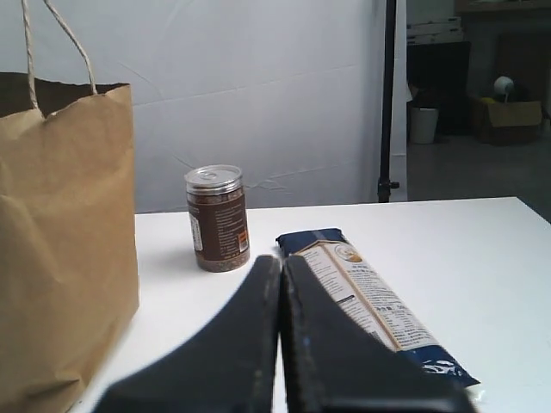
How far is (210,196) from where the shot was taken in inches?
19.94

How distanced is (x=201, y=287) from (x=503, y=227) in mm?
427

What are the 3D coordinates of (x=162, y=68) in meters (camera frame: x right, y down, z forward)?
(-0.234, -0.251, 0.890)

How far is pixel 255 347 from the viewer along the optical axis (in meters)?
0.07

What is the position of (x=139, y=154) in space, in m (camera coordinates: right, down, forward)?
(-0.307, -0.077, 0.963)

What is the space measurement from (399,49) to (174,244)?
0.60 metres

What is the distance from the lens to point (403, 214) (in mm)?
662

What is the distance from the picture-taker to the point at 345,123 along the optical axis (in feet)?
3.04

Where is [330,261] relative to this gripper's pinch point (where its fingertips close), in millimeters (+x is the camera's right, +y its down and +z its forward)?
(64, 52, 382)

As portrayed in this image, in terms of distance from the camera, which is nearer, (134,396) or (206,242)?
(134,396)

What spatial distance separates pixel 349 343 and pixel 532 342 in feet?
1.36

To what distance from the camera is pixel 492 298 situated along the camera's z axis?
461 mm

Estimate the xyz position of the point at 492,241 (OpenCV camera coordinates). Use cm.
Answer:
(29.2, 7.1, 57.2)

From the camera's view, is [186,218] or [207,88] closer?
[186,218]

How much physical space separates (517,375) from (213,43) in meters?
0.76

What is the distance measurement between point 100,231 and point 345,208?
42.9 centimetres

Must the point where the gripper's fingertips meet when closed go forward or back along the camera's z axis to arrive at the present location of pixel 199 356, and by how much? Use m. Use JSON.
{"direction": "back", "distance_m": 0.054}

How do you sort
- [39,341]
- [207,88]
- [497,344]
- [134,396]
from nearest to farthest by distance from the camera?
1. [134,396]
2. [39,341]
3. [497,344]
4. [207,88]

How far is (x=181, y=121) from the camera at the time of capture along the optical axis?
0.93 metres

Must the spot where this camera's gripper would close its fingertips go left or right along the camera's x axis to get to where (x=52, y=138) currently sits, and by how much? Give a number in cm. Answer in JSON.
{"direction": "left", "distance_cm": 15.8}

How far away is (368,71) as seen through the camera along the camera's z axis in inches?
34.84

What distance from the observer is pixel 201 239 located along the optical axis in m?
0.53

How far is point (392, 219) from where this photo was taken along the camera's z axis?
64.9cm

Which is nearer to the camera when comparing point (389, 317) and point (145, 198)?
point (389, 317)

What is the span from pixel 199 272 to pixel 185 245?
7.9 centimetres

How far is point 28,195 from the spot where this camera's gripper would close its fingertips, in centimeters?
24.2

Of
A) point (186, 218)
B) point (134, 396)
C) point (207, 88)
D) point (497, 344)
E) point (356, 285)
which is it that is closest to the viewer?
point (134, 396)
